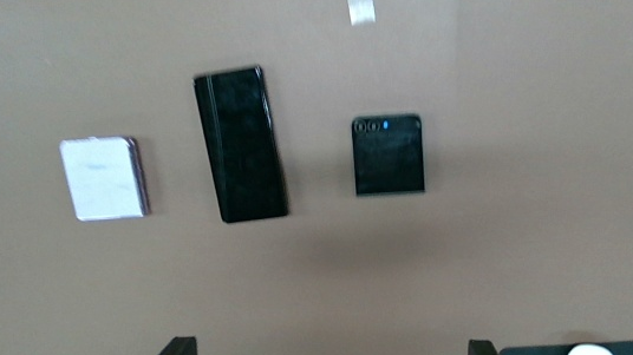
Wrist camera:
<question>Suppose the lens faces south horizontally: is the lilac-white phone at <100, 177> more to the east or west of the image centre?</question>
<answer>east</answer>
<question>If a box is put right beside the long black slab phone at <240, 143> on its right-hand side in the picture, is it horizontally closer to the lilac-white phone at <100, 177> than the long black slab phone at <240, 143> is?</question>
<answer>no</answer>
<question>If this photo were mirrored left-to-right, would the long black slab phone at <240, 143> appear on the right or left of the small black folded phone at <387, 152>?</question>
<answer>right</answer>
